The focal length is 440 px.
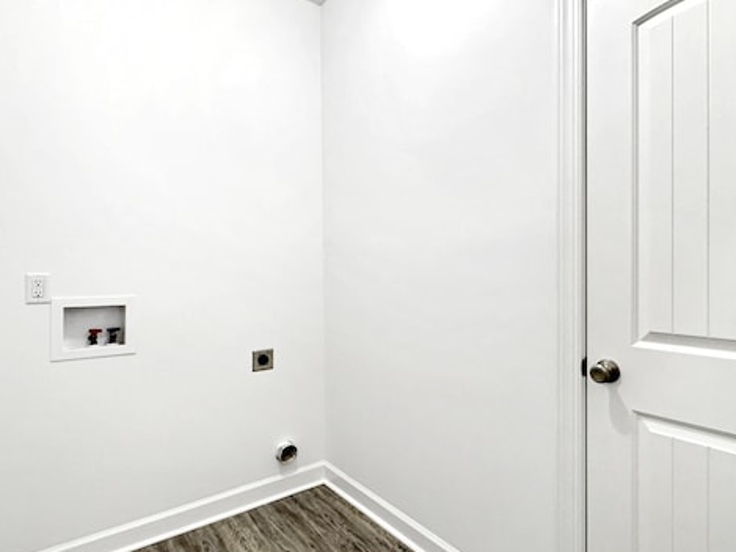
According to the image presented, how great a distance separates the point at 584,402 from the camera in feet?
4.18

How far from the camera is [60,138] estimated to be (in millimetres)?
1838

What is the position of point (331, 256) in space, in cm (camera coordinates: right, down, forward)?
(-19, -11, 245)

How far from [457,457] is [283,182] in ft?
5.22

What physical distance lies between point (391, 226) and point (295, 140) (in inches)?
32.2

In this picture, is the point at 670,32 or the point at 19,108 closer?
the point at 670,32

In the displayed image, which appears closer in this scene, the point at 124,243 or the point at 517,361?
the point at 517,361

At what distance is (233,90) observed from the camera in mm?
2223

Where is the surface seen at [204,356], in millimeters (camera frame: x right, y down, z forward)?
(-773, 385, 2181)

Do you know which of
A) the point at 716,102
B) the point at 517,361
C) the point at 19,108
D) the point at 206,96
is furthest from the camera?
the point at 206,96

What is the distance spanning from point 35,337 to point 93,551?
0.91 m

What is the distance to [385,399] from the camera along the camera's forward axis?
207 centimetres

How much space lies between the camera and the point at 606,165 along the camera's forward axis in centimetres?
119

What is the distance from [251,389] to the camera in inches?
91.0

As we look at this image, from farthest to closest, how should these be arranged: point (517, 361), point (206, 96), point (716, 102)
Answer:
point (206, 96), point (517, 361), point (716, 102)

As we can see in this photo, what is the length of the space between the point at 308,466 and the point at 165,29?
229 cm

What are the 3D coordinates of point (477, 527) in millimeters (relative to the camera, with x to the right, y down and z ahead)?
(407, 920, 1608)

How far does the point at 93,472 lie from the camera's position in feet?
6.30

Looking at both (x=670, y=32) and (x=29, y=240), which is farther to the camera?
(x=29, y=240)

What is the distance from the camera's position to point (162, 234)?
207 centimetres

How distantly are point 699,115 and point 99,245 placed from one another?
7.01ft

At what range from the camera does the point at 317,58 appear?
97.9 inches

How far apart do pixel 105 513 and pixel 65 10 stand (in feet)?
6.78
